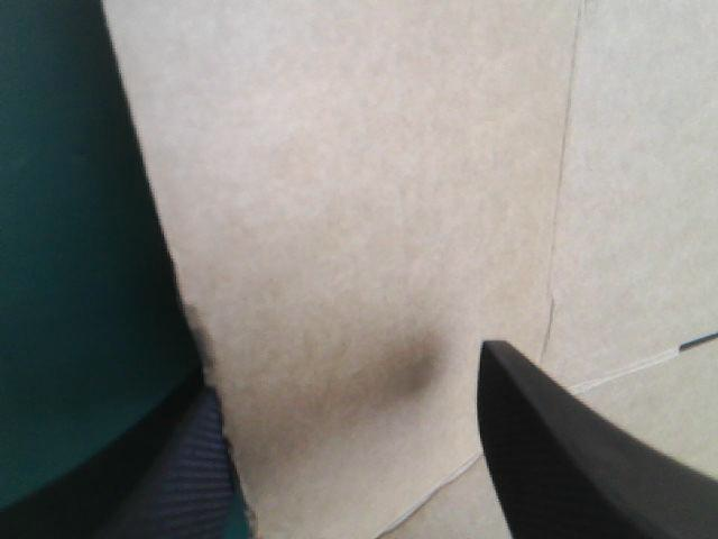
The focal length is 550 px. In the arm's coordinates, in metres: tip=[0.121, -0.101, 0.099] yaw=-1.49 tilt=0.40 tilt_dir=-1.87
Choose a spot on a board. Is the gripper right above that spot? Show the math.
Board: at (359, 202)
Spot straight below the gripper: (353, 374)
Error right in the picture ≈ 0.005 m
Error up in the picture ≈ 0.039 m
Picture right, in the arm's axes = (cos(yaw), sin(yaw)) = (cos(-1.49), sin(-1.49)) = (0.081, -0.997)
Picture up, in the arm's axes = (-sin(yaw), cos(yaw)) = (0.997, 0.081)
Move = error right · picture right + error up · picture up = 0.005 · (0.081, -0.997) + 0.039 · (0.997, 0.081) = (0.039, -0.002) m
Goal = tip + move = (0.121, -0.101) + (0.039, -0.002) = (0.160, -0.103) m
Distance to move = √(0.039² + (-0.002)²) = 0.039 m
Lined up (within 0.02 m)? 0.039 ≥ 0.02, so no
